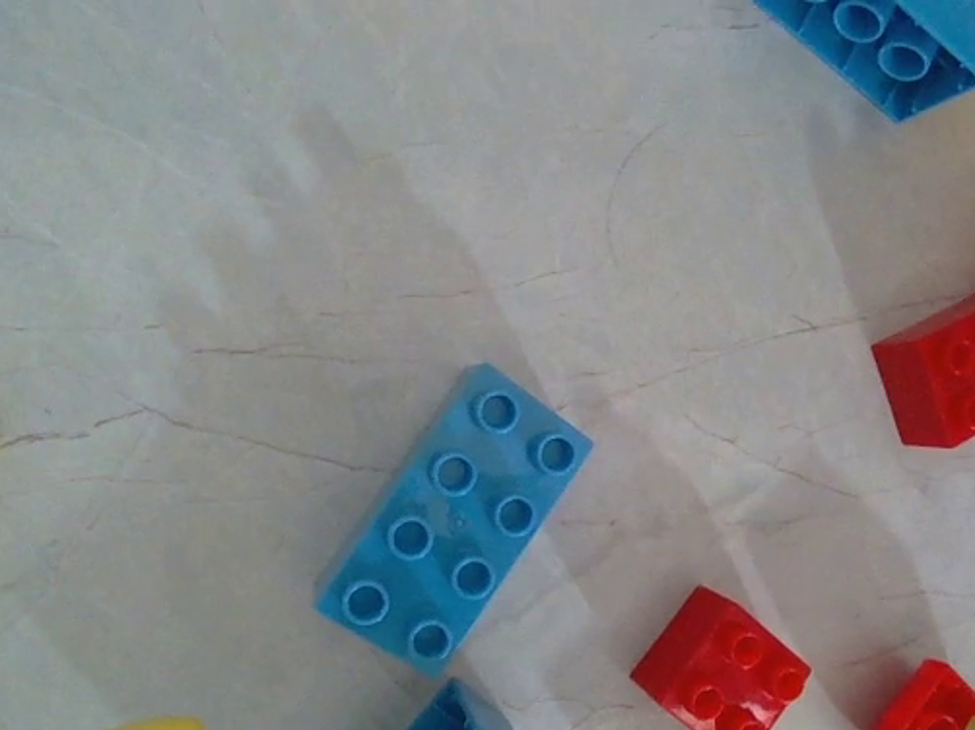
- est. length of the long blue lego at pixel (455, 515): 63 millimeters
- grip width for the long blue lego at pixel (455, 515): 32 millimeters
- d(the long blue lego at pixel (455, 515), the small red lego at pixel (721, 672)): 77 millimeters
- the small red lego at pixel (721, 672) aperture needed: 36 millimeters
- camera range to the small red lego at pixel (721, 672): 188 millimeters
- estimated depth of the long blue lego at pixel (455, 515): 165 millimeters
